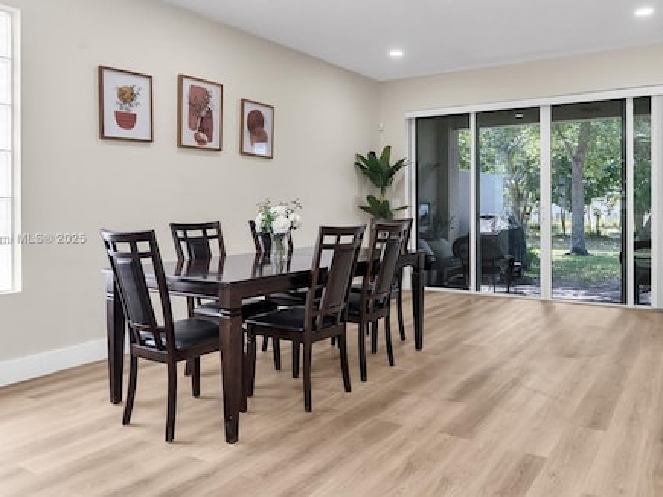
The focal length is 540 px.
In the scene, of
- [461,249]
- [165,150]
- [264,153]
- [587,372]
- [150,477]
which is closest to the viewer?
[150,477]

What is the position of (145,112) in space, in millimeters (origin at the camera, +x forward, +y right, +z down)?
(4340, -1443, -1070)

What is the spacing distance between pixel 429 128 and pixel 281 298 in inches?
156

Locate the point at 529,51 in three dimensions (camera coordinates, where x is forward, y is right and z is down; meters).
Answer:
(5.61, 2.14, -2.13)

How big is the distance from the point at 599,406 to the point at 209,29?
14.0 ft

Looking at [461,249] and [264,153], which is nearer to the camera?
[264,153]

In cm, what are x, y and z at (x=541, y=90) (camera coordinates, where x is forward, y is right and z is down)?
(594, 240, -180)

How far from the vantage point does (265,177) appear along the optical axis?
5.49m

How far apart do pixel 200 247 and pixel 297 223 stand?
2.77ft

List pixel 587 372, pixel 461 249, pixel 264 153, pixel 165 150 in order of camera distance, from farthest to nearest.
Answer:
pixel 461 249, pixel 264 153, pixel 165 150, pixel 587 372

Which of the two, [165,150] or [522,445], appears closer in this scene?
[522,445]

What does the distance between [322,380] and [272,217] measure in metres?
1.10

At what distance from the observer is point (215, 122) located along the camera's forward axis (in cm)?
491

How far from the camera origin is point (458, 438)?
2574 mm

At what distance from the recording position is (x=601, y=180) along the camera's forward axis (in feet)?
18.5

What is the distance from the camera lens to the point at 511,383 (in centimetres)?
332

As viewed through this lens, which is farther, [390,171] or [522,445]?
[390,171]

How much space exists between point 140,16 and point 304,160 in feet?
7.31

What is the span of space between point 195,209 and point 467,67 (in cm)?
375

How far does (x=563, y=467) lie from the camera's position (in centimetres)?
224

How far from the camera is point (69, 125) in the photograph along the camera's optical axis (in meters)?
3.89

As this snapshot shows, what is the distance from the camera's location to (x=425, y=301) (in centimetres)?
627

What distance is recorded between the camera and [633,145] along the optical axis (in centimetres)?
546
